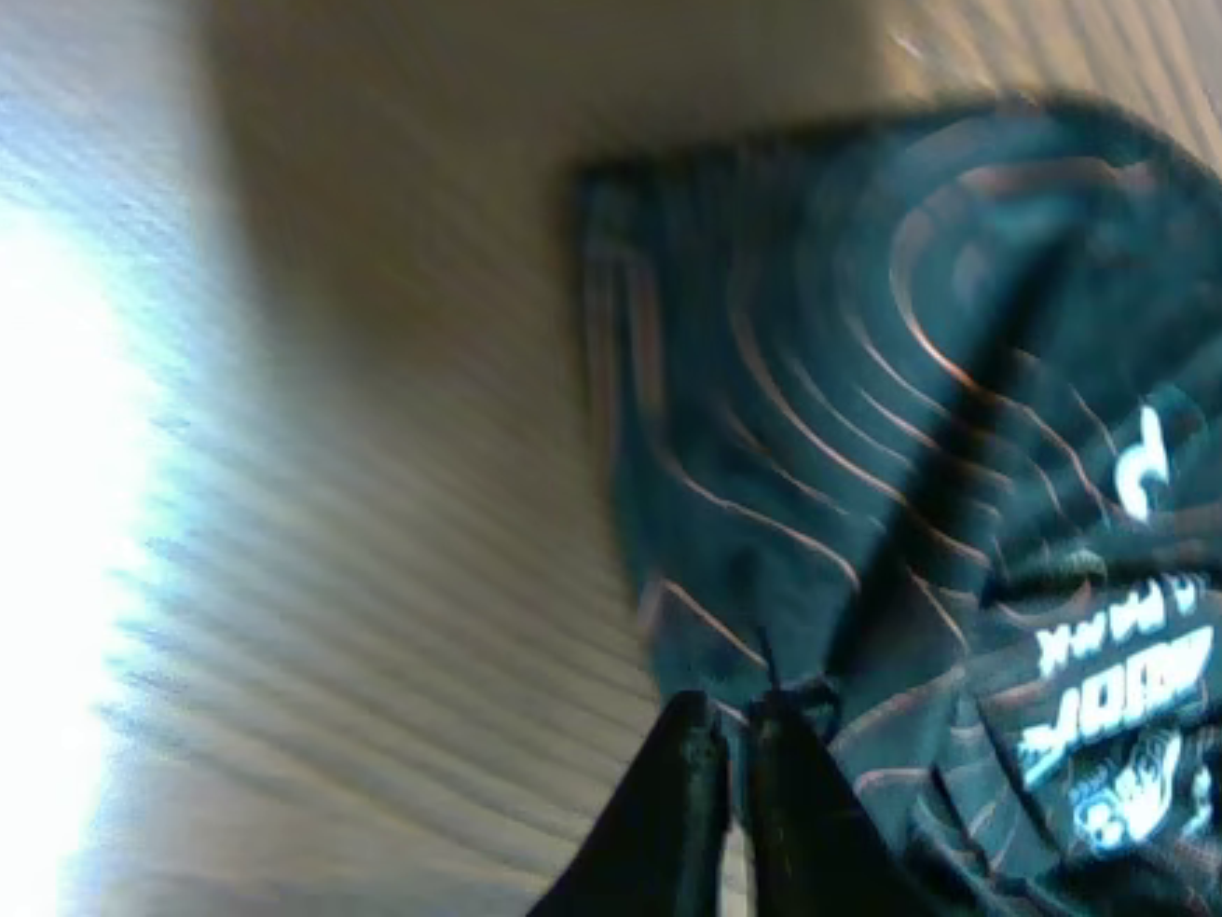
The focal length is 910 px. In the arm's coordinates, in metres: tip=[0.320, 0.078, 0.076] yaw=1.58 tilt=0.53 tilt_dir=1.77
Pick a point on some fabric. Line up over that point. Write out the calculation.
Fabric: pixel (1058, 496)
Spot straight below the gripper: (487, 446)
Offset right in the image ~ 0.156 m
Offset up in the image ~ -0.044 m
Image right, in the arm's axes = (cos(yaw), sin(yaw)) = (cos(1.58), sin(1.58)) = (-0.009, 1.000)
Image up, in the arm's axes = (-sin(yaw), cos(yaw)) = (-1.000, -0.009)
Move = offset right * image right + offset up * image up = 0.156 * (-0.009, 1.000) + (-0.044) * (-1.000, -0.009) = (0.043, 0.156) m
Target = tip + move = (0.320, 0.078) + (0.043, 0.156) = (0.363, 0.234) m
Length of the move = sqrt(0.043**2 + 0.156**2) = 0.162 m
Lined up to begin with (within 0.02 m)? 0.162 >= 0.02, so no
